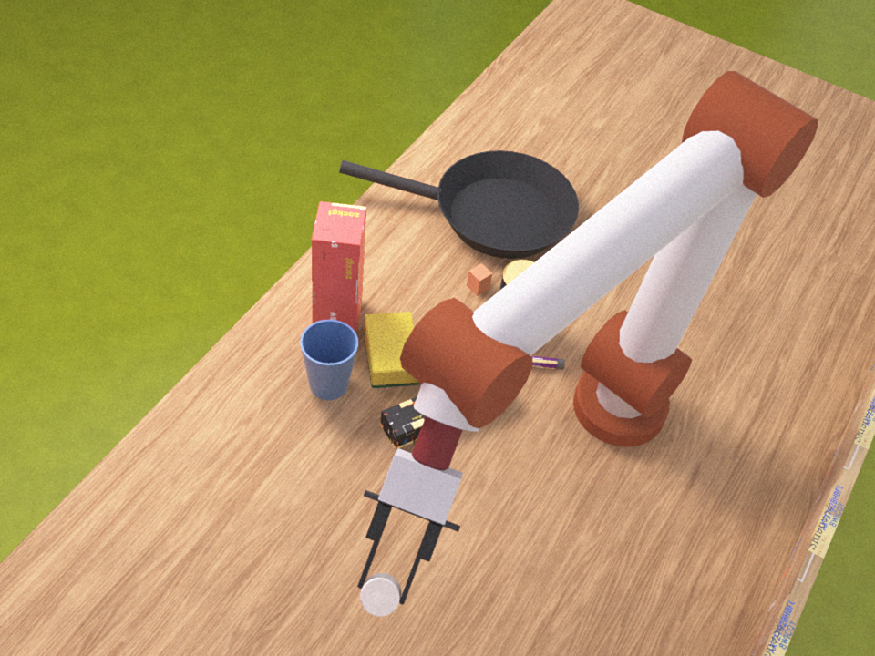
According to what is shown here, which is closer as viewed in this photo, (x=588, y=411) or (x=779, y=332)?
(x=588, y=411)

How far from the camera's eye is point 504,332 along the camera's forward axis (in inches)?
48.29

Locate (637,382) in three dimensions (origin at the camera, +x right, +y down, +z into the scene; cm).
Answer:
(27.3, 7.4, 147.8)

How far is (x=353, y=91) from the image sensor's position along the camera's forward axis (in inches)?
131.25

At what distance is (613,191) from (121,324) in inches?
53.54

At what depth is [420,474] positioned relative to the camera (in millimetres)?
1255

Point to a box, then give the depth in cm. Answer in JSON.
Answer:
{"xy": [338, 262], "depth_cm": 153.3}

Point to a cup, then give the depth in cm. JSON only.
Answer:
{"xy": [329, 350], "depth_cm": 158.8}

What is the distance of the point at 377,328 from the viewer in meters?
1.625

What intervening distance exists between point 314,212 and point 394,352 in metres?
1.462

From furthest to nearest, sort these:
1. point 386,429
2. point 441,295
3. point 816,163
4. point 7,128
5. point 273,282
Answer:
point 7,128 > point 273,282 > point 816,163 > point 441,295 > point 386,429

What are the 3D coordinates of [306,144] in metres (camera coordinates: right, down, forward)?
(-0.382, -0.537, 3.164)

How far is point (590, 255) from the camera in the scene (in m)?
1.232

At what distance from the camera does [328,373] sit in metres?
1.517

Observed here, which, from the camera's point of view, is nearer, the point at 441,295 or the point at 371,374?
the point at 371,374

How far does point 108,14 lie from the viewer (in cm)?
347.2

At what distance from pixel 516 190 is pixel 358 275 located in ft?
1.496

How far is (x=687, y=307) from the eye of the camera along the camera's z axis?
1.413 metres

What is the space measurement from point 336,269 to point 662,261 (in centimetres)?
45.9
